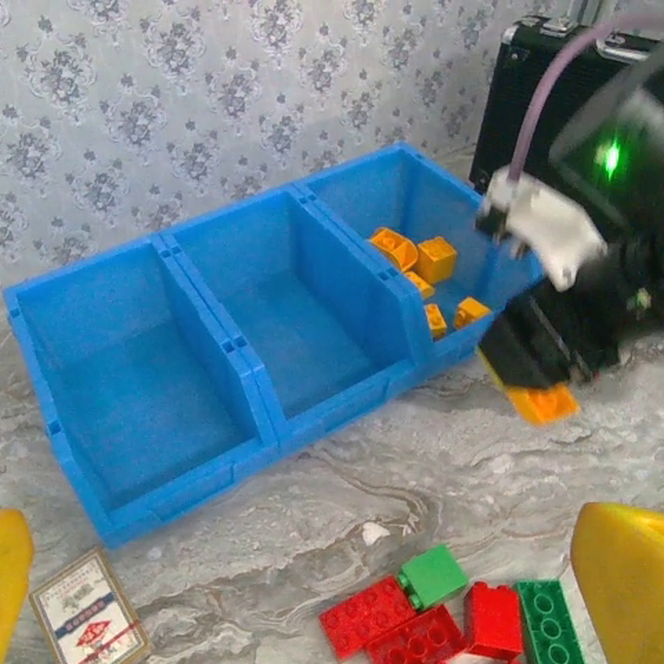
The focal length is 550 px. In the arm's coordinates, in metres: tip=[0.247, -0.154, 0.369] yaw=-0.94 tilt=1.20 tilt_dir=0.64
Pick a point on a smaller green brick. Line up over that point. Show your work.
Smaller green brick: at (432, 577)
Where the gripper would land: below the picture
Offset right in the picture ≈ 0.089 m
Offset up in the picture ≈ 0.103 m
Picture right, in the arm's axes = (cos(yaw), sin(yaw)) = (cos(-0.94), sin(-0.94)) = (0.590, -0.808)
Picture up, in the arm's axes = (-sin(yaw), cos(yaw)) = (0.808, 0.590)
Move = offset right * picture right + offset up * picture up = 0.089 * (0.590, -0.808) + 0.103 * (0.808, 0.590) = (0.136, -0.011) m
New position = tip + move = (0.247, -0.154) + (0.136, -0.011) = (0.383, -0.165) m
Distance to move = sqrt(0.136^2 + (-0.011)^2) = 0.136 m
Already lined up (within 0.02 m)? 0.136 >= 0.02, so no
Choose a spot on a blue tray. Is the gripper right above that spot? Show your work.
Blue tray: at (208, 346)
Where the gripper would land: below the picture
Offset right in the picture ≈ -0.087 m
Offset up in the picture ≈ 0.284 m
Picture right, in the arm's axes = (cos(yaw), sin(yaw)) = (cos(-0.94), sin(-0.94)) = (0.590, -0.808)
Picture up, in the arm's axes = (-sin(yaw), cos(yaw)) = (0.808, 0.590)
Move = offset right * picture right + offset up * picture up = -0.087 * (0.590, -0.808) + 0.284 * (0.808, 0.590) = (0.178, 0.238) m
New position = tip + move = (0.247, -0.154) + (0.178, 0.238) = (0.425, 0.084) m
Distance to move = sqrt(0.178^2 + 0.238^2) = 0.297 m
Lined up (within 0.02 m)? 0.297 >= 0.02, so no
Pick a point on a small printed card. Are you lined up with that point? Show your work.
Small printed card: at (91, 625)
Where the gripper would land: below the picture
Offset right in the picture ≈ -0.158 m
Offset up in the picture ≈ 0.073 m
Picture right, in the arm's axes = (cos(yaw), sin(yaw)) = (cos(-0.94), sin(-0.94)) = (0.590, -0.808)
Picture up, in the arm's axes = (-sin(yaw), cos(yaw)) = (0.808, 0.590)
Move = offset right * picture right + offset up * picture up = -0.158 * (0.590, -0.808) + 0.073 * (0.808, 0.590) = (-0.034, 0.171) m
New position = tip + move = (0.247, -0.154) + (-0.034, 0.171) = (0.213, 0.017) m
Distance to move = sqrt((-0.034)^2 + 0.171^2) = 0.174 m
Lined up (within 0.02 m)? 0.174 >= 0.02, so no
